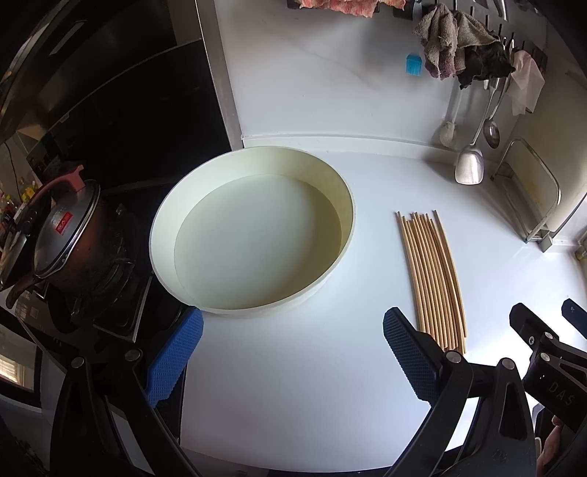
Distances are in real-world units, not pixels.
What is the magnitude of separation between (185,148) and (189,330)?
433mm

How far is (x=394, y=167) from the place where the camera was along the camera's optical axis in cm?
44.6

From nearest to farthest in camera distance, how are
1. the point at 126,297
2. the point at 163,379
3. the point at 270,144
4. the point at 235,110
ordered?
1. the point at 163,379
2. the point at 126,297
3. the point at 235,110
4. the point at 270,144

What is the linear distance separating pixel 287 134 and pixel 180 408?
54.4 cm

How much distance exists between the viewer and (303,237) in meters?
0.324

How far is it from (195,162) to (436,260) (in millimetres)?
503

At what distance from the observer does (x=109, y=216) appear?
27.4cm

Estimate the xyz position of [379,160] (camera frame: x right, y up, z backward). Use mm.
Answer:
(194, 190, -459)

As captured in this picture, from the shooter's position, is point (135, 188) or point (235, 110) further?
point (135, 188)

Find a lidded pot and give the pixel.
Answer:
(62, 234)

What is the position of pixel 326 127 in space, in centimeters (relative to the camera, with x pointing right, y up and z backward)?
(7.2, 25.9, -44.5)

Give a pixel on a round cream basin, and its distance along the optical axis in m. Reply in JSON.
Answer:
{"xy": [252, 232], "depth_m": 0.335}

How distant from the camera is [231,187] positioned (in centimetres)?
39.3

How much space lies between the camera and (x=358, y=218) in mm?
370

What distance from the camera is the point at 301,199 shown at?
1.200 feet

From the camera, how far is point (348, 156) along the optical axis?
0.470m

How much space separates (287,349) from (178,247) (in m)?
0.227

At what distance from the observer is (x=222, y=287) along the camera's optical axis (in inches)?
11.28

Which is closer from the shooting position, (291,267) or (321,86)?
(291,267)
